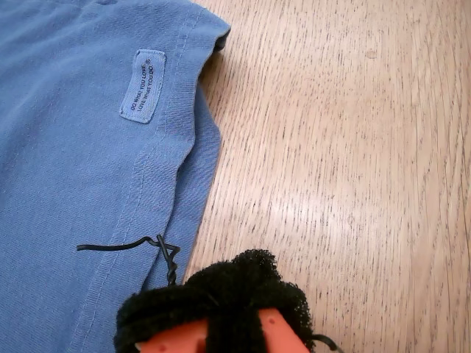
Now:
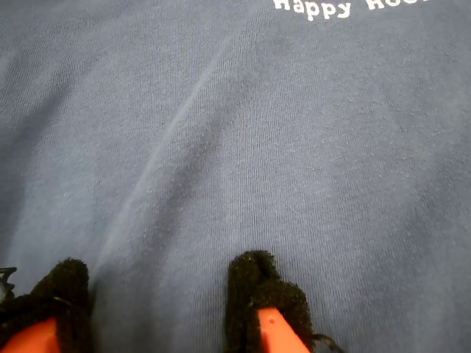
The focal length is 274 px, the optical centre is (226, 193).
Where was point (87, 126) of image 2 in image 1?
out of view
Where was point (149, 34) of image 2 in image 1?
out of view
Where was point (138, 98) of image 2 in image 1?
out of view
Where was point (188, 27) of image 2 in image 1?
out of view
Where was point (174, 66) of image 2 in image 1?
out of view
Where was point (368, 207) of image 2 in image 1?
out of view
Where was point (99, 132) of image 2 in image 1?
out of view
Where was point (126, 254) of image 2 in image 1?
out of view
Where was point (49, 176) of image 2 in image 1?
out of view
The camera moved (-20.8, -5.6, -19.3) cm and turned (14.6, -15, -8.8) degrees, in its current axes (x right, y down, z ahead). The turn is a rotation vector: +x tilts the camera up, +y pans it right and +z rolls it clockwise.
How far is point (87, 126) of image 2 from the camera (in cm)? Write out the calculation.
In image 1: out of view, so can't triangulate
Depth by eye ≈ 14.5 cm
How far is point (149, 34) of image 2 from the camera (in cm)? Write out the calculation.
In image 1: out of view, so can't triangulate
Depth by eye ≈ 15.4 cm
